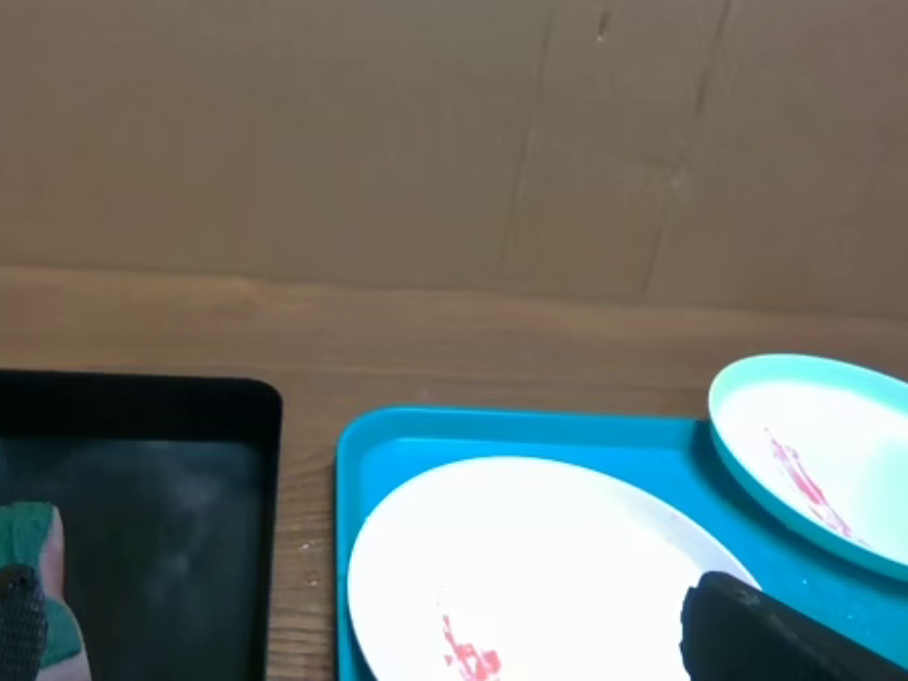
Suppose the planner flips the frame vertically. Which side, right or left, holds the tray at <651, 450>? right
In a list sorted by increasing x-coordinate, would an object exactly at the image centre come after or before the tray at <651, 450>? before
